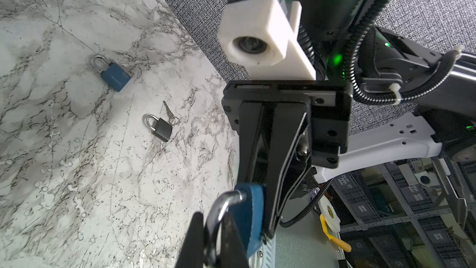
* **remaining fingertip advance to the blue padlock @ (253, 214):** 2 cm
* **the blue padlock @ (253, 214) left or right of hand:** Right
